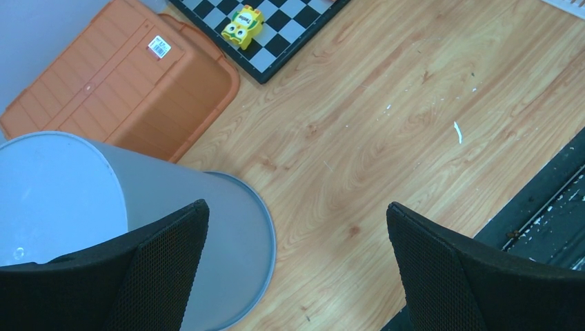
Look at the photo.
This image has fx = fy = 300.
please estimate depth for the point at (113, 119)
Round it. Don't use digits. Forty-four centimetres
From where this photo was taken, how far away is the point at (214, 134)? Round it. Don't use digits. Fifty-two centimetres
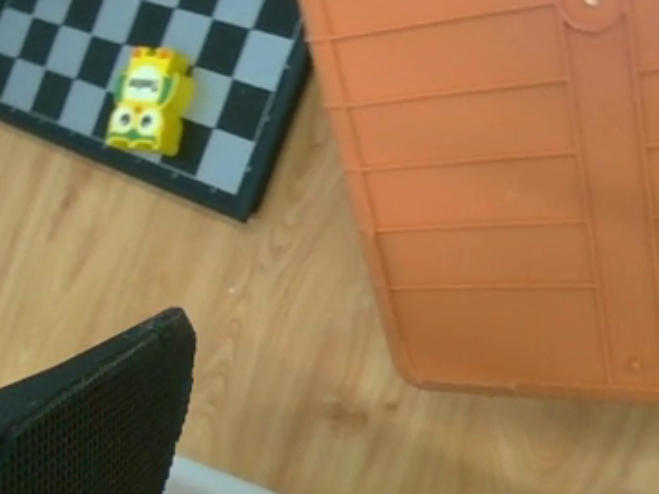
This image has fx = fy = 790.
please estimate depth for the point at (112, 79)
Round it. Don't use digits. Fifty-nine centimetres
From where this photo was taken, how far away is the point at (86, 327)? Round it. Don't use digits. Sixty centimetres
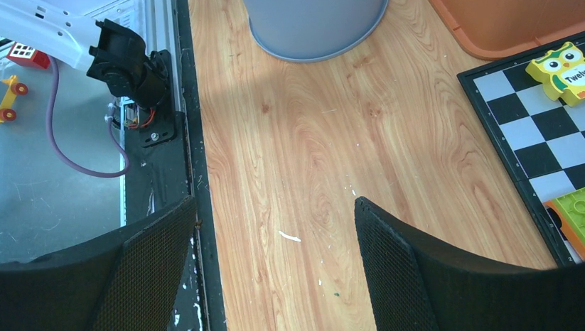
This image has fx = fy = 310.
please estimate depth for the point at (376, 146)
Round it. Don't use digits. Forty-three centimetres
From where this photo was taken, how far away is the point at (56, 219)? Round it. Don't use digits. Fifty-four centimetres
